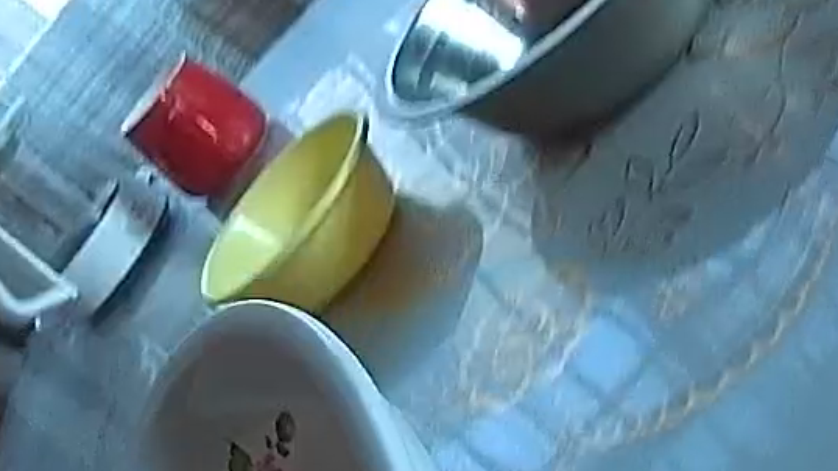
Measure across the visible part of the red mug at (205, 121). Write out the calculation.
Real size ≈ 8.4 cm
Edges: (162, 172), (237, 86)
Size in pixels = sqrt((237 - 162)^2 + (172 - 86)^2) = 114 px
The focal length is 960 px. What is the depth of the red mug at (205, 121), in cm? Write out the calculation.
Depth = focal length * real size / size in pixels = 960 * 8.4 / 114 = 70.7 cm
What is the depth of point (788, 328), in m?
0.231
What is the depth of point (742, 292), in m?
0.251
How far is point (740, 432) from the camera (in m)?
0.223
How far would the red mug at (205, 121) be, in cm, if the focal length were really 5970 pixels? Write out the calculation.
Depth = focal length * real size / size in pixels = 5970 * 8.4 / 114 = 439.9 cm
